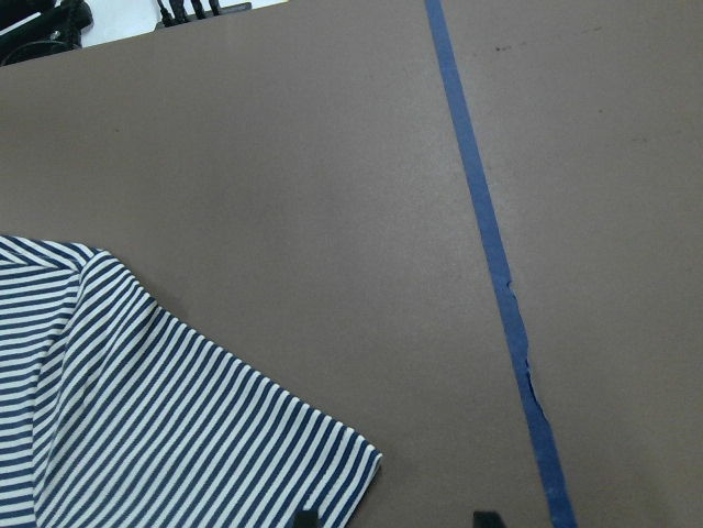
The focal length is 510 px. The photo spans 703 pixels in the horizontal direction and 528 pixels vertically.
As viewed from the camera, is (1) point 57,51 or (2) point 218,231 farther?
(1) point 57,51

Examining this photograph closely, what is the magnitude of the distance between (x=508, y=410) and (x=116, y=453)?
19.5cm

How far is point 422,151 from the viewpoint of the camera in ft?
0.966

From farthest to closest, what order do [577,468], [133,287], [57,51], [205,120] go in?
[57,51] → [205,120] → [133,287] → [577,468]

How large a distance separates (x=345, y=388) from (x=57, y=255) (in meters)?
0.190

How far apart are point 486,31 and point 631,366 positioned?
215 mm

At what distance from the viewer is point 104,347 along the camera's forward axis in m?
0.274

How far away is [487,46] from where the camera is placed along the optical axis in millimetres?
314

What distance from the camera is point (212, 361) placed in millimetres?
266

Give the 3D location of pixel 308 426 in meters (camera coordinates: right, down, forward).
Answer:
(-0.022, 0.080, 0.247)

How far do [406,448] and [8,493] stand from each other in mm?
201

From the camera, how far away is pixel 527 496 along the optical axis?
225 mm

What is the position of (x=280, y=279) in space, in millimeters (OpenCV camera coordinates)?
(-40, 10, 279)

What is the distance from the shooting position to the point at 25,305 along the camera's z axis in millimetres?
294

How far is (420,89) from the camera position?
0.310 m

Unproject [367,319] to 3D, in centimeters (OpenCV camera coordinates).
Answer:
(0.8, 3.0, 26.4)

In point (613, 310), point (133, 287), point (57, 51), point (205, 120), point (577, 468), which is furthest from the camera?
point (57, 51)

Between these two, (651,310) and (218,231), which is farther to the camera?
(218,231)

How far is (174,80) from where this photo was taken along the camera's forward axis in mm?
339

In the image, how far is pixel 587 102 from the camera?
29.1 cm

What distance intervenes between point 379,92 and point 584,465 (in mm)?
231

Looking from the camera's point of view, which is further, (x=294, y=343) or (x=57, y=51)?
(x=57, y=51)

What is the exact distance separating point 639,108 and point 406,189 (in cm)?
13.9
